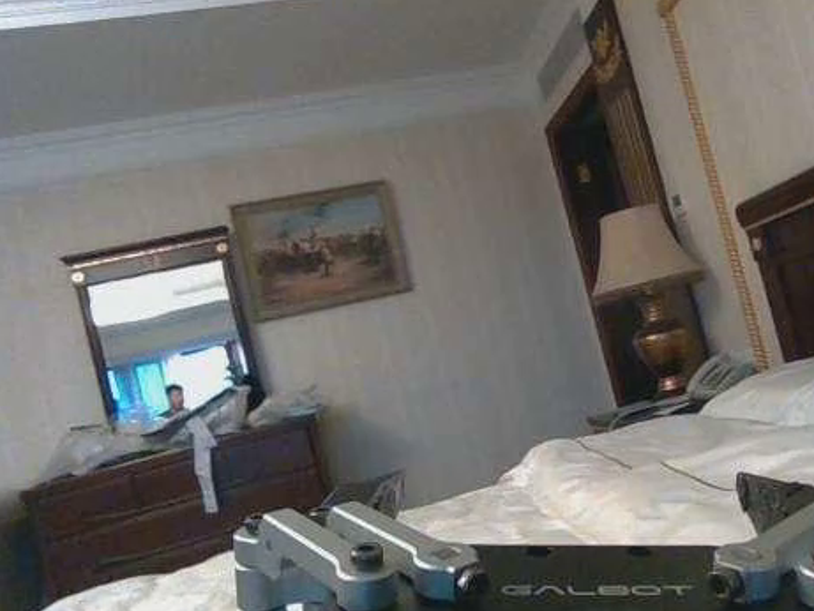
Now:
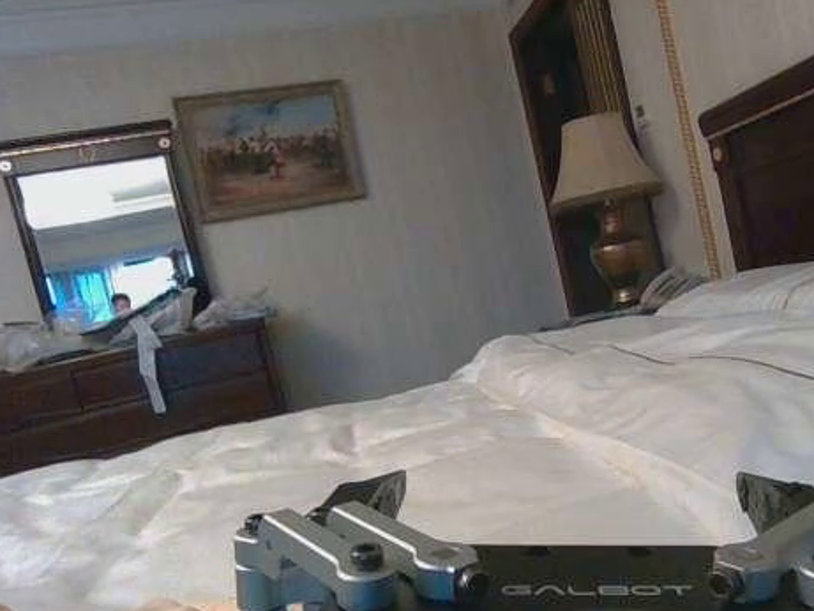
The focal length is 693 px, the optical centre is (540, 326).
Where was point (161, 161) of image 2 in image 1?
[219, 265]
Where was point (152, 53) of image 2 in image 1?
[212, 166]
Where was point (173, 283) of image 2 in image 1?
[229, 382]
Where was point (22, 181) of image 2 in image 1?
[91, 289]
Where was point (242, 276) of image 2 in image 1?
[293, 372]
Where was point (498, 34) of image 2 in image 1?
[535, 129]
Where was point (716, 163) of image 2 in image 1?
[755, 252]
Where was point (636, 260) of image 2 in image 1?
[680, 348]
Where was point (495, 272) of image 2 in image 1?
[539, 358]
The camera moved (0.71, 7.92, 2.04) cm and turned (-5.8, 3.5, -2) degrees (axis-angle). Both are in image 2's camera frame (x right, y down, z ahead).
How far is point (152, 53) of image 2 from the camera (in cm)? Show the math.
Match in image 1: (212, 166)
Lens distortion: small
With the camera's turn undone = (212, 166) rotated by (5.8, -3.5, 2) degrees = (155, 71)
Shift in y = 71 − 53 = 18 px
Pixels from centre = 71 − 326 = -255 px
Depth = (focal length × move down − pixels from centre × move ahead) / shift = (693 × 7.92 − (-255) × 2.04) / 18 = (5488.56 − (-520.2)) / 18 = 6008.76 / 18 = 333.8 cm
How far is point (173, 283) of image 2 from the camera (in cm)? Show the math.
Match in image 1: (229, 382)
Lens distortion: small
With the camera's turn undone = (229, 382) rotated by (5.8, -3.5, 2) degrees = (177, 300)
Shift in y = 300 − 283 = 17 px
Pixels from centre = 300 − 326 = -26 px
Depth = (focal length × move down − pixels from centre × move ahead) / shift = (693 × 7.92 − (-26) × 2.04) / 17 = (5488.56 − (-53.04)) / 17 = 5541.6 / 17 = 326.0 cm
